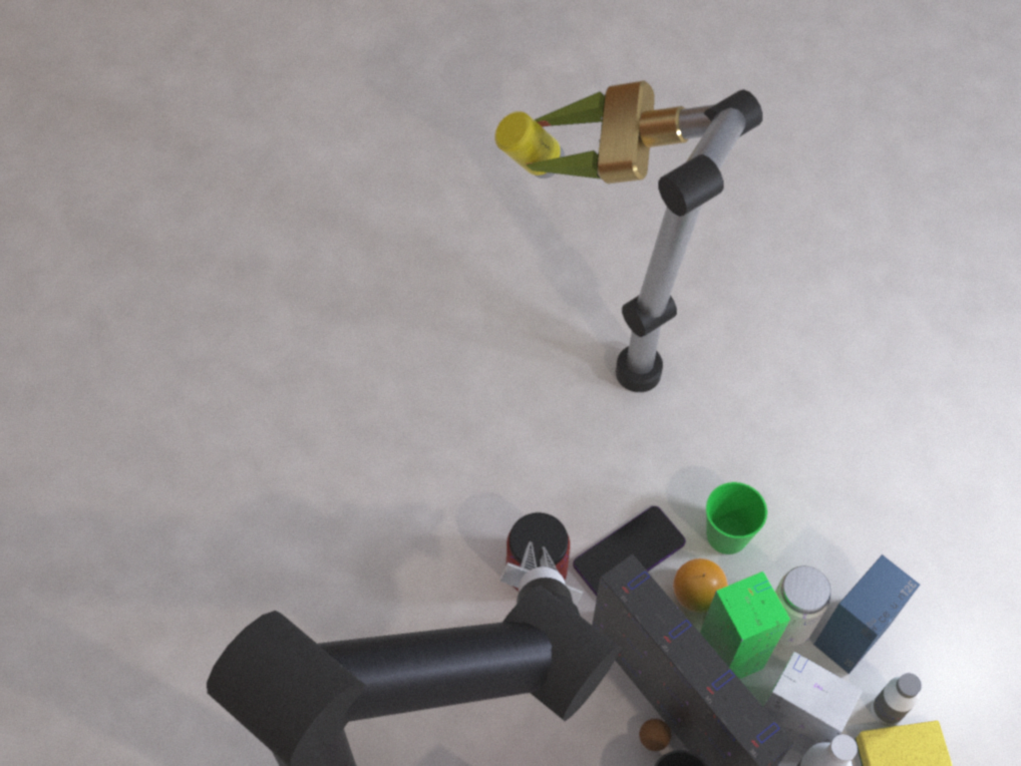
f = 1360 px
Estimate the distance between the camera and the jar at pixel x=526, y=142.
A. 104 centimeters B. 364 centimeters C. 194 centimeters
Answer: C
Find the depth of the box at pixel x=745, y=623.
A. 425 centimeters B. 108 centimeters C. 171 centimeters D. 269 centimeters
Answer: C
Is the distance from the camera to the point at x=719, y=628 greater than the distance to the point at x=809, y=311?
A. No B. Yes
Answer: A
What's the depth of the point at x=400, y=559 in this frame?
A. 427 centimeters B. 927 centimeters C. 90 centimeters D. 196 centimeters
Answer: D
Measure the box at pixel x=745, y=623 to the jar at pixel x=526, y=142, straight line.
A. 36 centimeters B. 74 centimeters
Answer: B
So how far away from us is the point at x=580, y=377 in this picture?
A. 107 centimeters B. 415 centimeters C. 211 centimeters
Answer: C
camera to the point at x=428, y=605 distance pls
A. 193 centimeters B. 120 centimeters C. 502 centimeters D. 311 centimeters
Answer: A
The point at x=620, y=437 — depth?
A. 206 centimeters B. 98 centimeters
Answer: A
